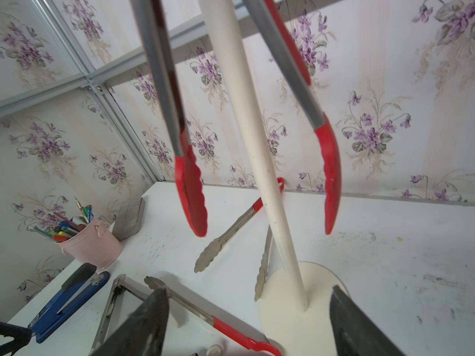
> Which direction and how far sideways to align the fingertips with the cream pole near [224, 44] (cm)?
1.5 centimetres to the left
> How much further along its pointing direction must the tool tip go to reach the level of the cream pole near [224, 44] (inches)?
3.5 inches
